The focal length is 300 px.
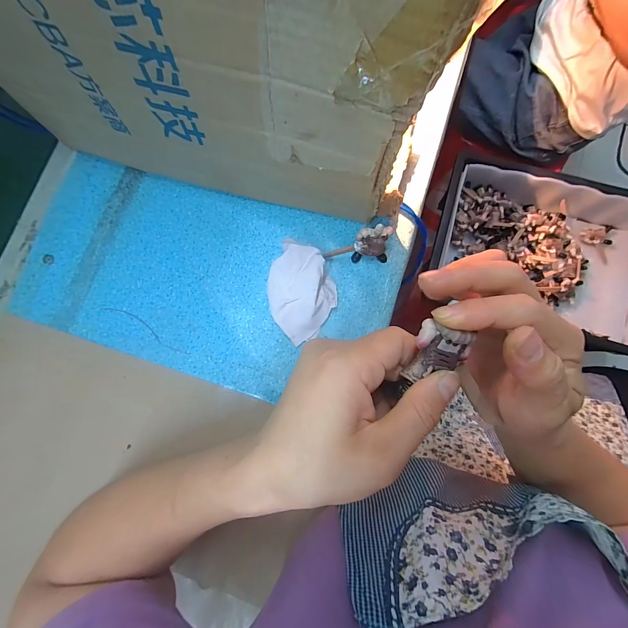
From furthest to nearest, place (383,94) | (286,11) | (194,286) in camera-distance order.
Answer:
(194,286), (383,94), (286,11)

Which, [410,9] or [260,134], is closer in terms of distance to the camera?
[410,9]

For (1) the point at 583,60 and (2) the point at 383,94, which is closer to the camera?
(2) the point at 383,94

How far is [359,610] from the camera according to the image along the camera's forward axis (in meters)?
0.17

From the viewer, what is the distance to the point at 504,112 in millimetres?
598

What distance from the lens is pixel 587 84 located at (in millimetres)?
532

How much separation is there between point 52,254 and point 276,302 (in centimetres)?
26.8

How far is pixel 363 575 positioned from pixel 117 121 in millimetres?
412

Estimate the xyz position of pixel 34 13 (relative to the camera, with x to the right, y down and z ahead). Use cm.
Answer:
(-18.1, -19.5, 19.7)

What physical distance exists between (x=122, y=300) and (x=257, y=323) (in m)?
0.15

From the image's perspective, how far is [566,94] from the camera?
1.825 feet

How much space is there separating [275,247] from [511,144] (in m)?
0.60

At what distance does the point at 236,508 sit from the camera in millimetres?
160

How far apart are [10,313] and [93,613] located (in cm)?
31.7

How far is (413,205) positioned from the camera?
0.35m

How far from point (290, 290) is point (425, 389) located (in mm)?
193

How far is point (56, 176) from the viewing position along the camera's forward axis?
370mm

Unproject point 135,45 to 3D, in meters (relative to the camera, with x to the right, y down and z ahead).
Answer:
(-0.118, -0.178, 0.201)

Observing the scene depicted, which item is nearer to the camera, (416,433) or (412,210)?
(416,433)

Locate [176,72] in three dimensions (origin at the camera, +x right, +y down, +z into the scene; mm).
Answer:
(-96, -169, 213)

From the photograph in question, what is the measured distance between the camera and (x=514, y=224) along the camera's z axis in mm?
624

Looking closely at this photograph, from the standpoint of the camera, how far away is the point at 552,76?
562 millimetres

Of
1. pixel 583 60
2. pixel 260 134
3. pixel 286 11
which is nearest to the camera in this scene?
pixel 286 11
